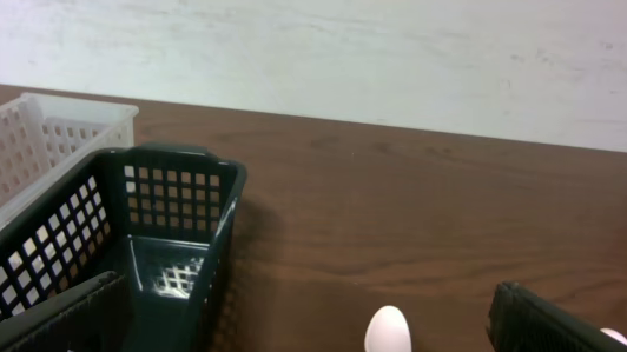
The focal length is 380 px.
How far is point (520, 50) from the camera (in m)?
0.550
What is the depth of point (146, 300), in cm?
29.2
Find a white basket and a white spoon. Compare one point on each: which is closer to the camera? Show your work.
White basket: at (6, 153), depth ≈ 34.9 cm
White spoon: at (388, 334), depth ≈ 28.3 cm
Comparison: 28.3 < 34.9
Closer to the camera: white spoon
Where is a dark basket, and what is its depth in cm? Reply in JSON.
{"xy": [131, 218], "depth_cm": 34.7}
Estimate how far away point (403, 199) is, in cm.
44.4
